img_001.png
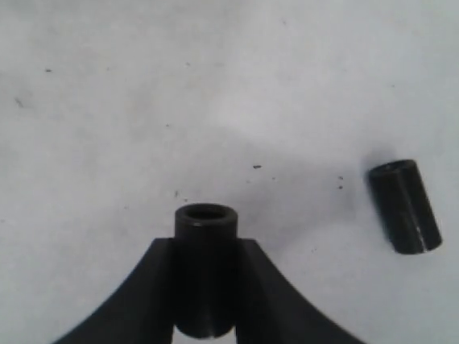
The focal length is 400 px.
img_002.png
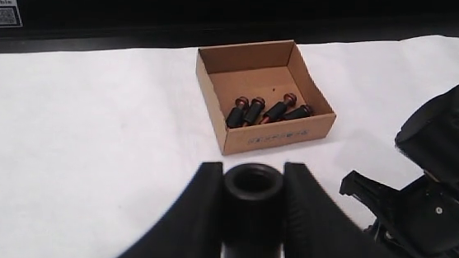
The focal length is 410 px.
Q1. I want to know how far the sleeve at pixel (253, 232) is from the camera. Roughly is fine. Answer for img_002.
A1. The range from the camera to the sleeve at pixel (253, 232) is 4 in.

